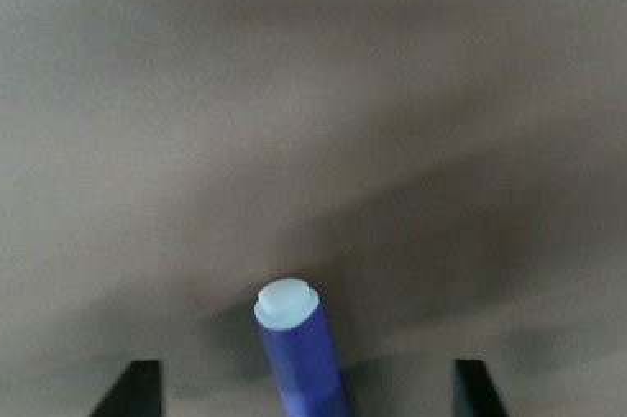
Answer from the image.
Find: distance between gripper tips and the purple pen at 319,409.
0.5 in.
